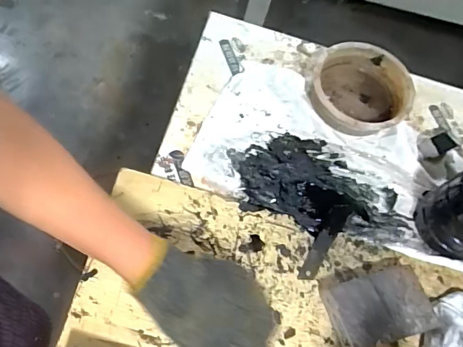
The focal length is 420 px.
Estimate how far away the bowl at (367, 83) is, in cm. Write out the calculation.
Endpoints: (305, 87), (414, 87)
True span ≈ 14.1 cm
Apparent span = 414 − 305 = 109 px
Distance = focal length × true span / apparent span = 420 × 14.1 / 109 = 54.3 cm
